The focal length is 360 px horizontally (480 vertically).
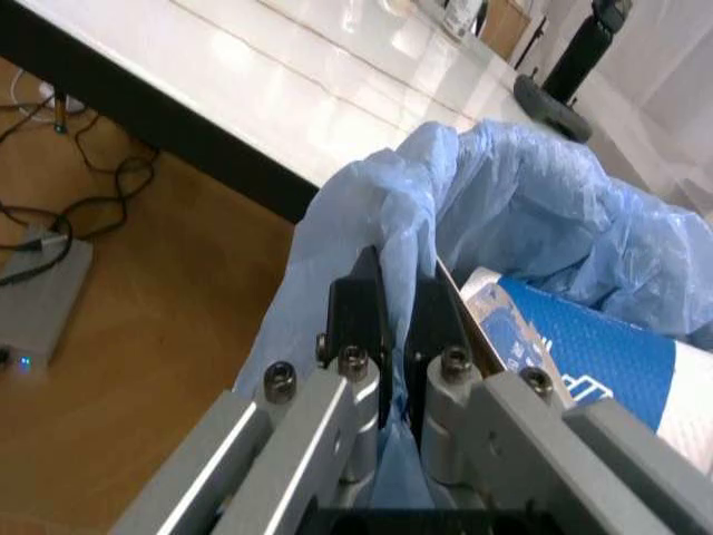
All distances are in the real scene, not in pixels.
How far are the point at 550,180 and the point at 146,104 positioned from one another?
247mm

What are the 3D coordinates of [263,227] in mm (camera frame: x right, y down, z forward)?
(-336, -112, 1332)

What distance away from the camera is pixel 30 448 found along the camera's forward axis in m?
0.71

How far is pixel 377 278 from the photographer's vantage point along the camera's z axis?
0.365 ft

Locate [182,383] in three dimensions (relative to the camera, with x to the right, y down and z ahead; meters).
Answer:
(-0.440, 0.221, 0.915)

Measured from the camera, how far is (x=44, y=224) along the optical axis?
93.6 centimetres

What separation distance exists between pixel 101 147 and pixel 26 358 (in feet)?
1.94

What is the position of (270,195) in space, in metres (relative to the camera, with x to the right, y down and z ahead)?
(-0.062, -0.040, 0.267)

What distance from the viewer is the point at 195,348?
3.215 feet

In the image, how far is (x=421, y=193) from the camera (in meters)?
0.13

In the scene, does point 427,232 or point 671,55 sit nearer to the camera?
point 427,232

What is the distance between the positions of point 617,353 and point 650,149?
155.5 centimetres

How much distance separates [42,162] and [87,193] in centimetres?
13.1

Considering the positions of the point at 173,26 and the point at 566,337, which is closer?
the point at 566,337

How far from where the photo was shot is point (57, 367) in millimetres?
800

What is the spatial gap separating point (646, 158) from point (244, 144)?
1.60 m

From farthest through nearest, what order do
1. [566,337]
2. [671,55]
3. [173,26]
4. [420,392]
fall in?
[671,55] → [173,26] → [566,337] → [420,392]

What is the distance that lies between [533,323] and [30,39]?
0.31 m

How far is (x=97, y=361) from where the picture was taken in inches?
33.30

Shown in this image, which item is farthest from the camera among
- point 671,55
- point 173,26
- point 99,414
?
point 671,55

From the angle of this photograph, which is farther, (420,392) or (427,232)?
(427,232)

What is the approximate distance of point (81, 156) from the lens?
1.10 meters

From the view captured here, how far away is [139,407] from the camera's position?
84.3cm
